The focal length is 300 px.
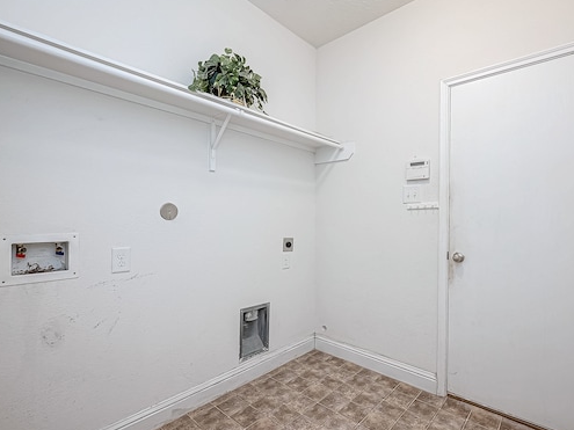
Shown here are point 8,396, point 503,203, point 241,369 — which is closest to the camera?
point 8,396

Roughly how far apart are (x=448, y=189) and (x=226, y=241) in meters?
1.56

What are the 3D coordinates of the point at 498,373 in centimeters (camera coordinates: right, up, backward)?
(131, -99, -173)

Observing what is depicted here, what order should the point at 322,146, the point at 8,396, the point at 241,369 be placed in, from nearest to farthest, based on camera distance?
1. the point at 8,396
2. the point at 241,369
3. the point at 322,146

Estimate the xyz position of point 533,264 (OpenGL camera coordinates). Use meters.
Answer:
(1.44, -0.29, -1.61)

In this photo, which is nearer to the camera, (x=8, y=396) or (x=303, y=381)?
(x=8, y=396)

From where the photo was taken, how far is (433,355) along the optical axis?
78.1 inches

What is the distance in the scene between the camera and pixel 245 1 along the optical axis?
2258 mm

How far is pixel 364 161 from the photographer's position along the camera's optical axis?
2.40 m

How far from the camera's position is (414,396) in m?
1.93

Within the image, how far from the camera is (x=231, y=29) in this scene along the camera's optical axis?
218 cm

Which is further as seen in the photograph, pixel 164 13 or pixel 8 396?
pixel 164 13

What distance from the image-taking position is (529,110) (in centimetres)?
164

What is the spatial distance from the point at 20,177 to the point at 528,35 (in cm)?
274

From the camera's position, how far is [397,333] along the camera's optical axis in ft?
7.13

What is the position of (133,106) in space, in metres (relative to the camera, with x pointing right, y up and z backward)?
(-0.83, 0.60, -1.70)

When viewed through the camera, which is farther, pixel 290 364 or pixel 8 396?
pixel 290 364

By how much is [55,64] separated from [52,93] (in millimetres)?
143

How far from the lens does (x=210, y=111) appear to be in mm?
1898

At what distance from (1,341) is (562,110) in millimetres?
2954

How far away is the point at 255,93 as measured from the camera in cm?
199

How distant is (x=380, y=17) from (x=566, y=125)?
1551 mm

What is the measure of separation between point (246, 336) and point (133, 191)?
1.31 metres
